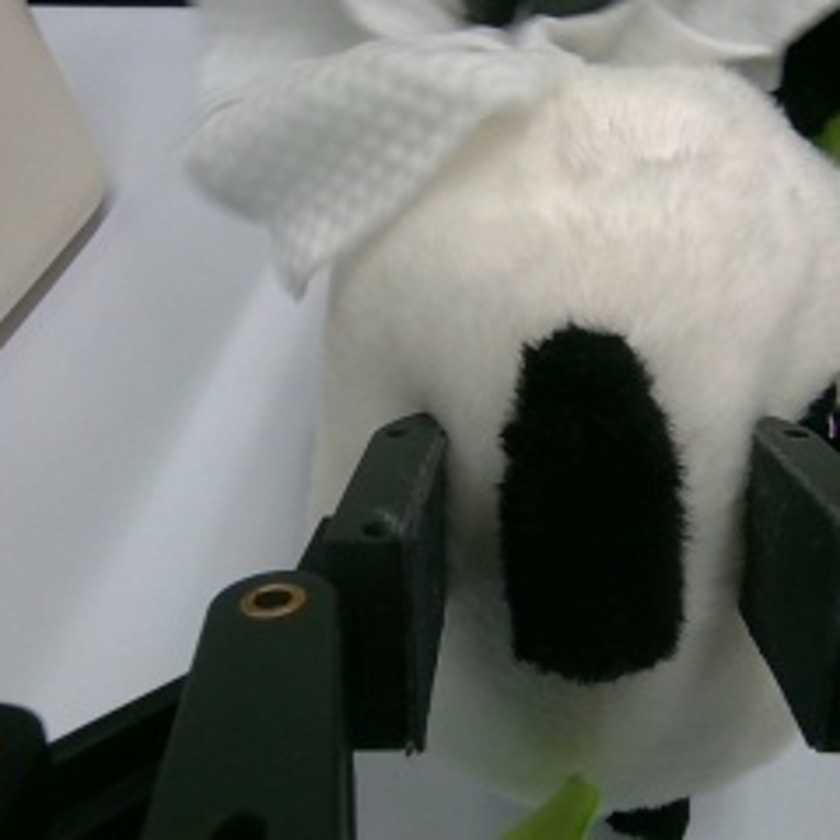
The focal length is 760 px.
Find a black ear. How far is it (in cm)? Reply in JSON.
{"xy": [593, 502], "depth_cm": 9.1}
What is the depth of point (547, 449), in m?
0.090
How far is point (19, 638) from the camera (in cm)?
20.7
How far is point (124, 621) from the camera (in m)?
0.209
